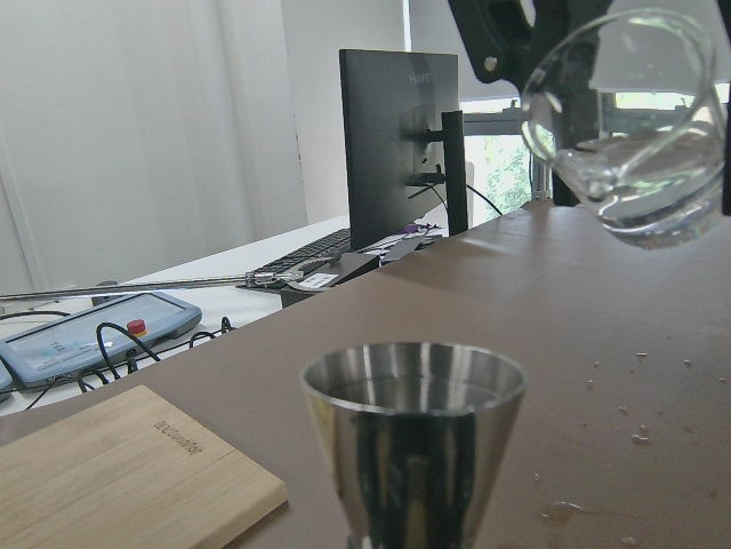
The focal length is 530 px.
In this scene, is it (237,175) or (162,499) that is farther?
(237,175)

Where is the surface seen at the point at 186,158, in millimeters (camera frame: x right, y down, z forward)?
(-903, -600, 2678)

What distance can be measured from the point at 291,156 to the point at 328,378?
2.297m

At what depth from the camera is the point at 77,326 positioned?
37.99 inches

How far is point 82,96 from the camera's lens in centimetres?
229.1

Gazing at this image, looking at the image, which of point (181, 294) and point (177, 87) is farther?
point (177, 87)

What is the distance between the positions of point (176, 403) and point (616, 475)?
16.04 inches

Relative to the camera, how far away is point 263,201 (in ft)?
8.381

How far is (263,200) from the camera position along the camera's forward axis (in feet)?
8.371

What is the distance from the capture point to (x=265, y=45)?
7.356 feet

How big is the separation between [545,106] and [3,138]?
8.174 ft

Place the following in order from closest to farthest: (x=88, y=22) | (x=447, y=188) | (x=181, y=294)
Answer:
(x=447, y=188) < (x=181, y=294) < (x=88, y=22)

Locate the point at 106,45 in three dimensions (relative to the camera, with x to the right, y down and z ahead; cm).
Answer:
(-114.2, -102.3, 233.2)

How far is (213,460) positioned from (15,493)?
0.487ft

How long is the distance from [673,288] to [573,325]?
18.7 cm

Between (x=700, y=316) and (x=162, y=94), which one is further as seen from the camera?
(x=162, y=94)

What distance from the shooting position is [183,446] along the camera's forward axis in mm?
442

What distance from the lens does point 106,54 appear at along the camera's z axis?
92.02 inches

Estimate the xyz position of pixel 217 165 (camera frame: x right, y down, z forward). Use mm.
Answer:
(-723, -546, 2586)

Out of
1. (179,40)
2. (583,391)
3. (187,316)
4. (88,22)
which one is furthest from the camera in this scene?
(179,40)

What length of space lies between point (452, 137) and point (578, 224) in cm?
30.5

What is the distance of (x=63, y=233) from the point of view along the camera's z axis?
7.569 feet

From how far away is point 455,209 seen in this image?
1.067 m
